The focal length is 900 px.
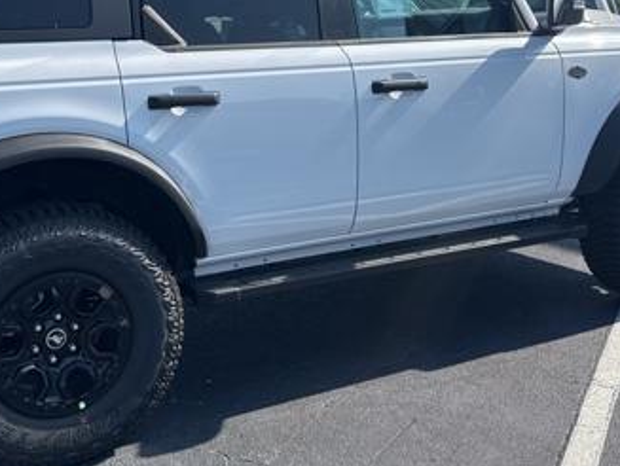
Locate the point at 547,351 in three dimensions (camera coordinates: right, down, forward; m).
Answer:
(1.06, 0.53, 4.21)

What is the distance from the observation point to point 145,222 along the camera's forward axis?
136 inches

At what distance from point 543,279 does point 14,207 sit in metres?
3.25

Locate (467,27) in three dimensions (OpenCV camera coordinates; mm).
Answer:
(720, -945, 4111)

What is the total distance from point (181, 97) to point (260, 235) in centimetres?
66

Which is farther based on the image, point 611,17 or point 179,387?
point 611,17

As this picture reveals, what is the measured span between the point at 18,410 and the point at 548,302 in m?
2.92

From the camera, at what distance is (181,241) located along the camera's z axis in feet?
11.4

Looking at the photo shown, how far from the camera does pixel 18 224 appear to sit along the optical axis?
3.01 metres

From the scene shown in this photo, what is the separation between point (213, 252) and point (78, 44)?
3.09ft

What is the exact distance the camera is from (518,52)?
4.10m

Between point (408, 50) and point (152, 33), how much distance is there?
3.73 feet

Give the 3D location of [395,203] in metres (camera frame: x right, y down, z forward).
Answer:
(0.36, -0.13, 3.83)

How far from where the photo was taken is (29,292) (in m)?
3.03

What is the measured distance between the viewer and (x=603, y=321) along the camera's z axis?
15.1 ft

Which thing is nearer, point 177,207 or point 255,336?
point 177,207

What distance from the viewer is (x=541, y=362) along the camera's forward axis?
4.08 m

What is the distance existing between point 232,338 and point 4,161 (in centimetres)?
189

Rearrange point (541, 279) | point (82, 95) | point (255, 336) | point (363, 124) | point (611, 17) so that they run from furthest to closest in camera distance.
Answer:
point (611, 17) > point (541, 279) > point (255, 336) > point (363, 124) > point (82, 95)

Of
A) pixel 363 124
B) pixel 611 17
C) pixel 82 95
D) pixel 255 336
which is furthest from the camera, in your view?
pixel 611 17

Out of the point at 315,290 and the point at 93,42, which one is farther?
the point at 315,290

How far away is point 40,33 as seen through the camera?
119 inches

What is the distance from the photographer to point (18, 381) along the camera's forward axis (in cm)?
307
